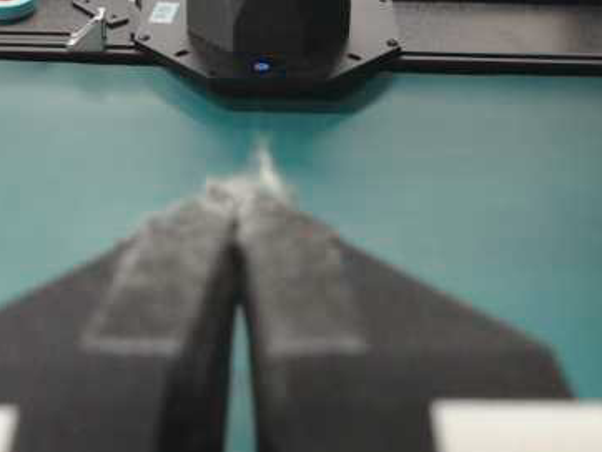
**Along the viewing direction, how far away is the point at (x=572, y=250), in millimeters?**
608 mm.

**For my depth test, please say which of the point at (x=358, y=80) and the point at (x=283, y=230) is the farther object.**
The point at (x=358, y=80).

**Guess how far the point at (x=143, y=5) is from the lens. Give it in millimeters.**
814 mm.

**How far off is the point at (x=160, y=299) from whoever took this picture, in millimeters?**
106 mm.

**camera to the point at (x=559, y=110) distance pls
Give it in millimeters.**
746 mm.

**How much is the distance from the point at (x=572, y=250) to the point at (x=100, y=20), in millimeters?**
396 mm.

